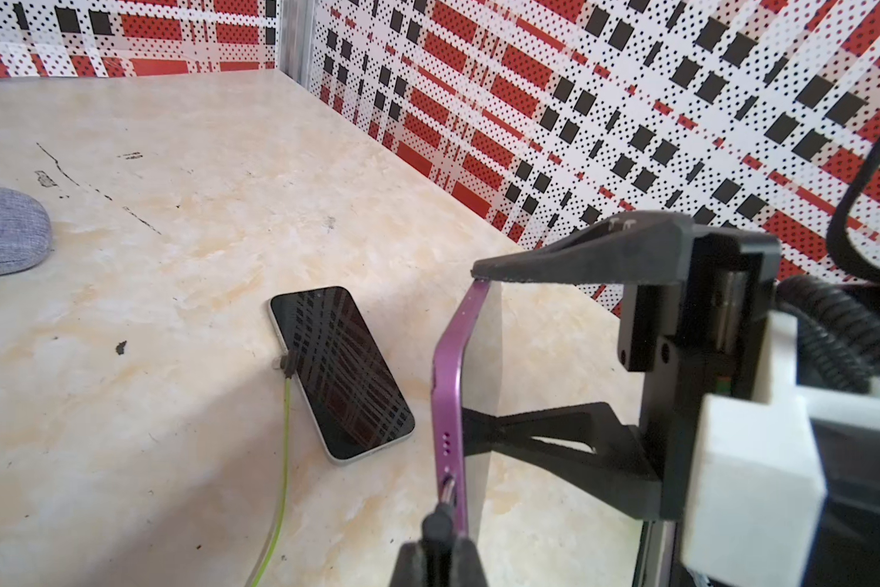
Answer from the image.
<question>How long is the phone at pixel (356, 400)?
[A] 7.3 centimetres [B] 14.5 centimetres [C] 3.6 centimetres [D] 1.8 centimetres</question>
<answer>[B]</answer>
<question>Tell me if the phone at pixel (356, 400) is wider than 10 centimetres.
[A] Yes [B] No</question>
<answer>[B]</answer>
